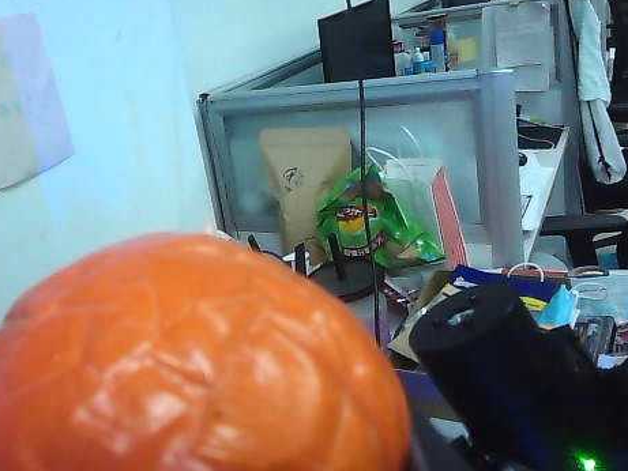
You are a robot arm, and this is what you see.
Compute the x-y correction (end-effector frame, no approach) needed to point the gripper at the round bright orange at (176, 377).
right by 0.1 inches; up by 0.8 inches

